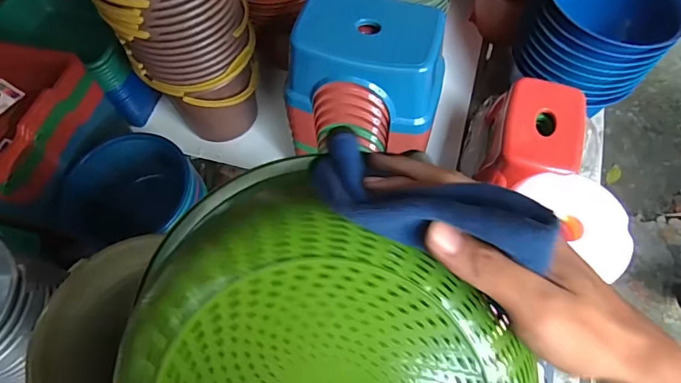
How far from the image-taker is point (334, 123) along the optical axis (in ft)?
2.880

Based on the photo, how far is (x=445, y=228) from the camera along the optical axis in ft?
0.708

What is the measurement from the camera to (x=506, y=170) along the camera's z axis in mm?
866

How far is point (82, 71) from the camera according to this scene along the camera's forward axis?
0.897 metres

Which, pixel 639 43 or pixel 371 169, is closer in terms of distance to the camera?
pixel 371 169

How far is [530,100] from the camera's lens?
883 mm

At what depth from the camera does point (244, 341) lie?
9.81 inches

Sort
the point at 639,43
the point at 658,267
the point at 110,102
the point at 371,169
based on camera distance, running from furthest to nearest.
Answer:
the point at 658,267, the point at 110,102, the point at 639,43, the point at 371,169

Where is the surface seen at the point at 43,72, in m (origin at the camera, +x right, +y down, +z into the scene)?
(-0.695, -0.279, 1.041)

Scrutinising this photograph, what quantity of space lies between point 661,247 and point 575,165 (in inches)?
37.59

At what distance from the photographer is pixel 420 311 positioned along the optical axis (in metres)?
0.245

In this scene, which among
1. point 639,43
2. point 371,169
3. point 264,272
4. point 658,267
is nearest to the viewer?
point 264,272

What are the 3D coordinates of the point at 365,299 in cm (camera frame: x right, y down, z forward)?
(1.4, 6.0, 24.7)

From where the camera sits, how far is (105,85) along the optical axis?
979mm

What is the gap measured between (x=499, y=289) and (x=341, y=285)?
83 mm

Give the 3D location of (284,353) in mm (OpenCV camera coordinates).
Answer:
(-31, 91, 249)

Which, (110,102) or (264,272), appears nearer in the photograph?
(264,272)

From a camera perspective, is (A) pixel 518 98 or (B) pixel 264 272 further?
(A) pixel 518 98

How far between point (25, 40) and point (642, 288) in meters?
1.897

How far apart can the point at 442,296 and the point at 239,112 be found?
3.347 ft

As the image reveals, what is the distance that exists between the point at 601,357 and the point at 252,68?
0.975 m

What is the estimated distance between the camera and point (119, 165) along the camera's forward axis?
94.6 centimetres

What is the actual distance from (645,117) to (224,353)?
1936 millimetres
